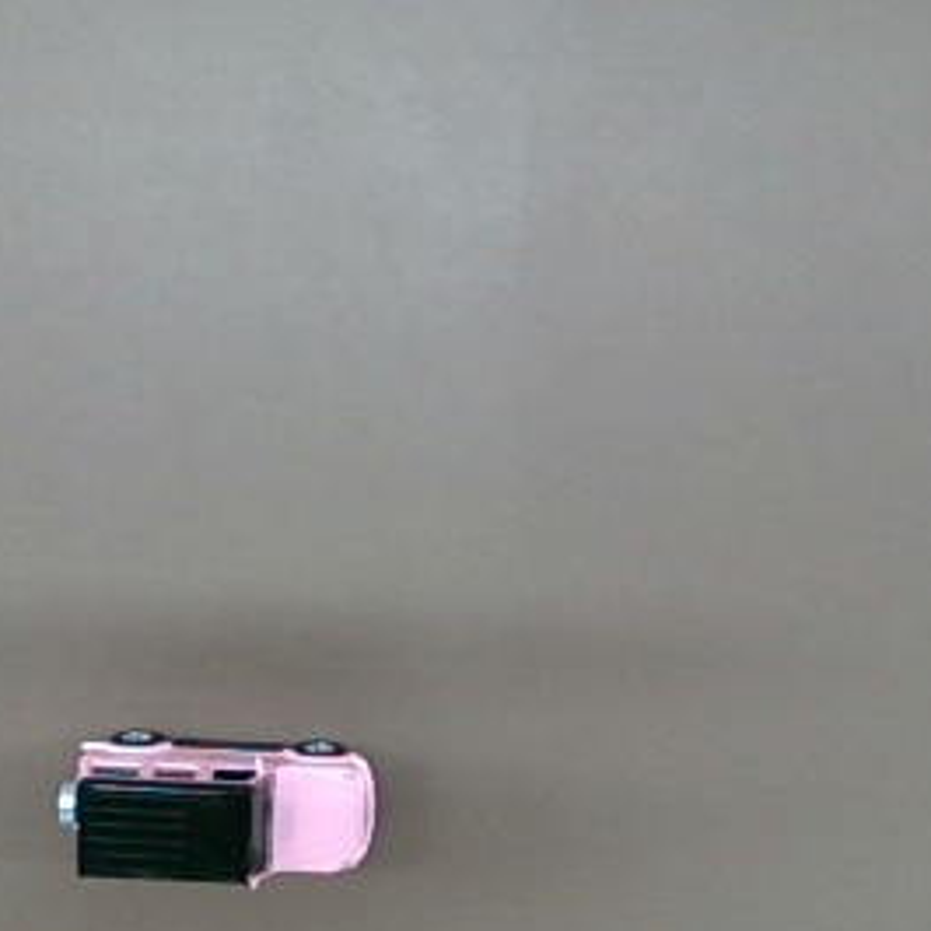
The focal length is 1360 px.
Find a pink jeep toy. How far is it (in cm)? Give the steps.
Location: (166, 806)
Opposite edges: (61, 800), (372, 814)
Span in pixels = √((372 − 61)² + (814 − 800)²) = 311 px
Physical span ≈ 12.9 cm
Distance from the camera = focal length × physical span ÷ span in pixels = 1360 × 12.9 ÷ 311 = 56.4 cm
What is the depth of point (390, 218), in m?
0.57
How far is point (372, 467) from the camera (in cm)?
58.7
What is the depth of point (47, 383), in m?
0.58
